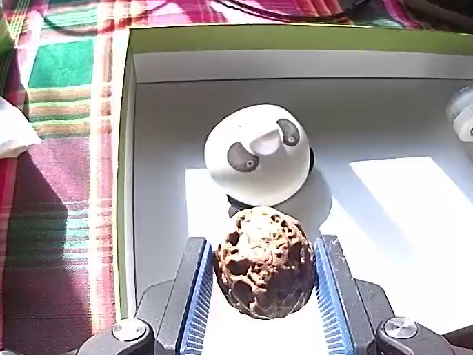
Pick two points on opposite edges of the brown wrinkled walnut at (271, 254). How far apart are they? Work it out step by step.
True span ~ 2.9 cm
Edges: (243, 312), (290, 217)
Span in the image = sqrt((290 - 243)**2 + (312 - 217)**2) = 106 px
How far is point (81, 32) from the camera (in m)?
0.22
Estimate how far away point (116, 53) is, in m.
0.22
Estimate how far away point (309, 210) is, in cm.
17.3
